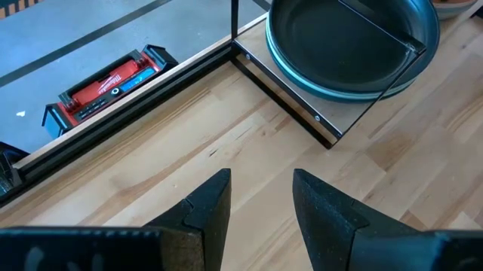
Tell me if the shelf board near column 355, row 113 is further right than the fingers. Yes
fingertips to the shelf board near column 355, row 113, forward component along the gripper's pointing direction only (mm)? 195
